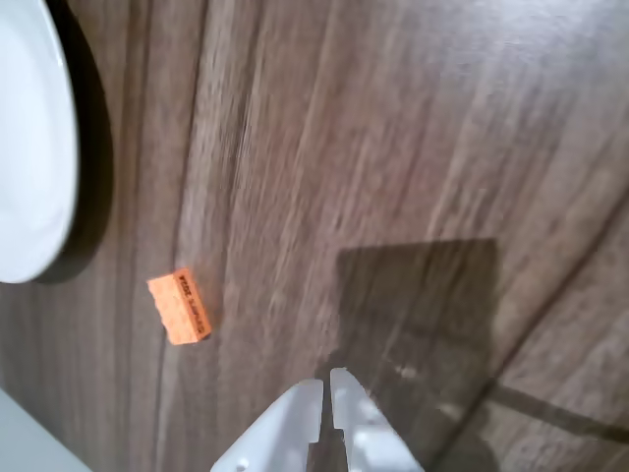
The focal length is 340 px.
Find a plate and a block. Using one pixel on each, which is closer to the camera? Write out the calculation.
Plate: pixel (29, 147), depth ~ 19.7 cm
Block: pixel (179, 306), depth ~ 16.4 cm
Depths: 16.4 < 19.7
Closer to the camera: block
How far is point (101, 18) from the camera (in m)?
0.159
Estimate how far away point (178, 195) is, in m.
0.162
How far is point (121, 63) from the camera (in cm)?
16.0
